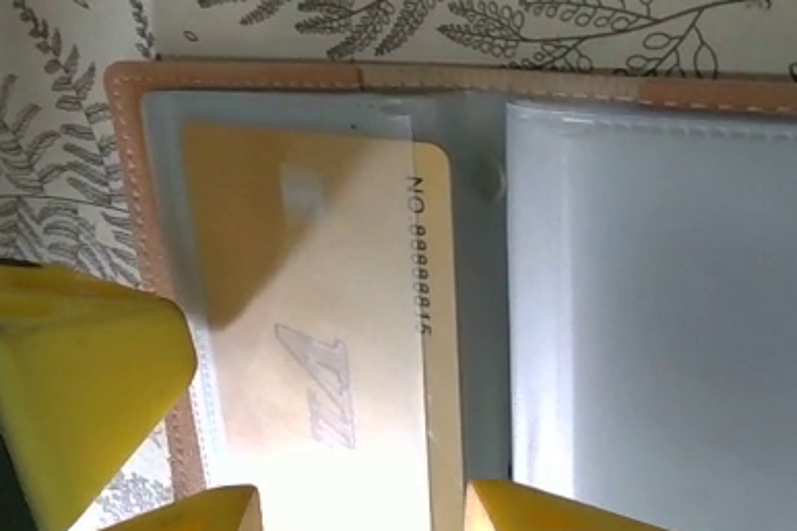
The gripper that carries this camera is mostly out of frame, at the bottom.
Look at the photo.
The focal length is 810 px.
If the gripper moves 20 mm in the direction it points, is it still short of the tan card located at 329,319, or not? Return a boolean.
true

